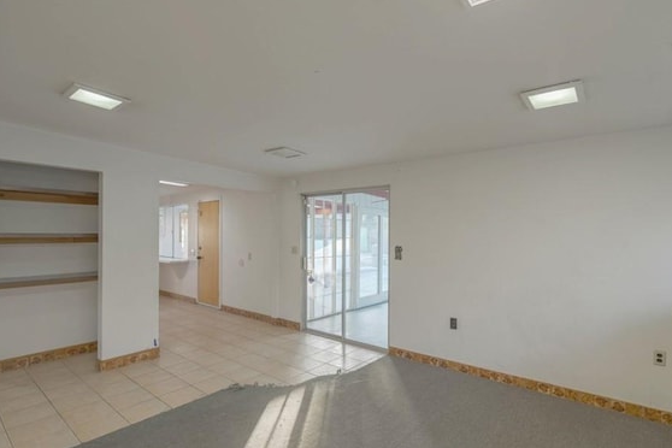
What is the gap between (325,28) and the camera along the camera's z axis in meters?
1.58

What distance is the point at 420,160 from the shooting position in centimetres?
407

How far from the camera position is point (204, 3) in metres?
1.43

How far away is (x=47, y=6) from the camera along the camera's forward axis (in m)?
1.48

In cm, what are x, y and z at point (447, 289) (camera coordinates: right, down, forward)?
(122, 72, 384)

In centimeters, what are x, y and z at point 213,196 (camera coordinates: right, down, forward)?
(-231, -51, 679)

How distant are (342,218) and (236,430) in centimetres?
302

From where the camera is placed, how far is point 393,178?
4288 millimetres

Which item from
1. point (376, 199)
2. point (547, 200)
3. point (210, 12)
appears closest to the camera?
point (210, 12)

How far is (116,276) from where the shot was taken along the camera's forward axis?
373 centimetres

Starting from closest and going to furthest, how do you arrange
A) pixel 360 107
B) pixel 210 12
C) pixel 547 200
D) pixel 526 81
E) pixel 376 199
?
1. pixel 210 12
2. pixel 526 81
3. pixel 360 107
4. pixel 547 200
5. pixel 376 199

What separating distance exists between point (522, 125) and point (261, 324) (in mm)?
4523

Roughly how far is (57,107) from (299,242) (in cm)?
324

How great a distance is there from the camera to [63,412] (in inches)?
111

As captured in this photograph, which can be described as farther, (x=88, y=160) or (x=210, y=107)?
(x=88, y=160)

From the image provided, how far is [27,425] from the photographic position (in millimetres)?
2639

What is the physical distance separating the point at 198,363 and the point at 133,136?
244 cm

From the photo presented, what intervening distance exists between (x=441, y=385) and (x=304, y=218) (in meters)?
2.96

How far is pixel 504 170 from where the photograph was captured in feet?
11.5

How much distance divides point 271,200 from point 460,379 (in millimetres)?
3707

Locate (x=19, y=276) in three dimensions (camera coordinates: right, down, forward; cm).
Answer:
(-341, 57, 388)

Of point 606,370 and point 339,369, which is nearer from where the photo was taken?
point 606,370

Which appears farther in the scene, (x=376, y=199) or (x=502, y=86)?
(x=376, y=199)
